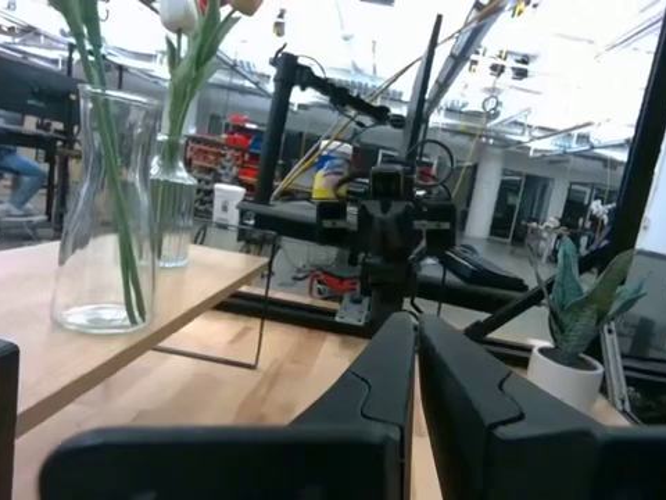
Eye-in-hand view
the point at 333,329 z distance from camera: 77 centimeters
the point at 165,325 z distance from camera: 32 centimeters
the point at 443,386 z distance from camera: 8 centimeters
